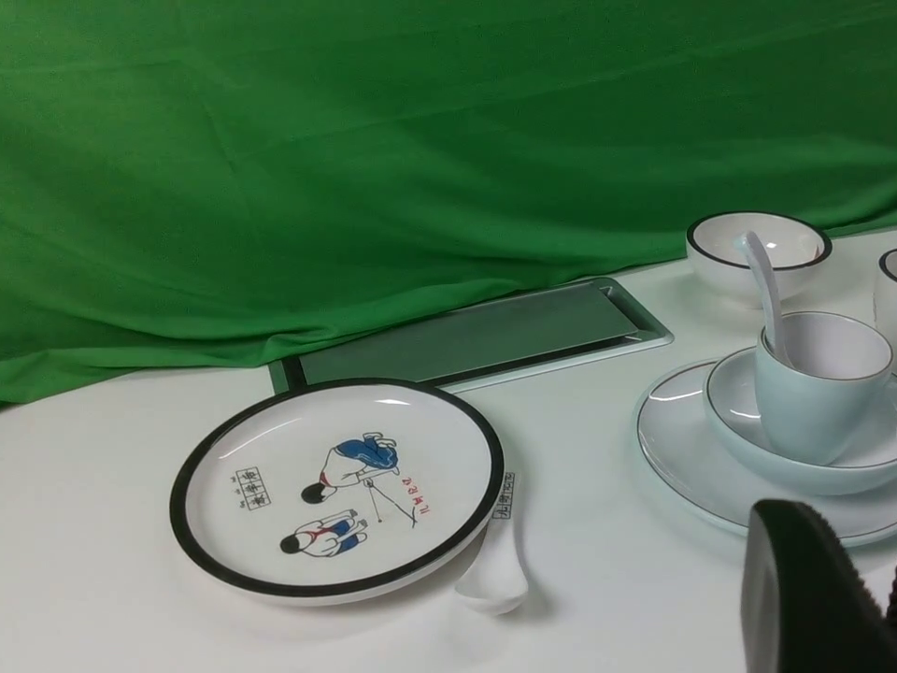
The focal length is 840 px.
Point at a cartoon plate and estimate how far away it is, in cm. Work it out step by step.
Pixel: (334, 494)
Edge pixels: (175, 535), (501, 451)
Apparent size = sqrt((501 - 175)**2 + (535 - 451)**2) = 337 px
True size ~ 18.5 cm
Depth = focal length * true size / apparent size = 840 * 18.5 / 337 = 46.1 cm
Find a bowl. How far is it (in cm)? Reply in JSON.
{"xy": [795, 241], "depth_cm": 70.8}
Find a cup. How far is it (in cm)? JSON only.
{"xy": [816, 395], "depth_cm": 46.8}
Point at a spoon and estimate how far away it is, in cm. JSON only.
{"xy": [492, 585], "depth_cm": 44.5}
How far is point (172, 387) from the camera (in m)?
0.609
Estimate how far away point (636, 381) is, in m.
0.613
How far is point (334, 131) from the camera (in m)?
0.611
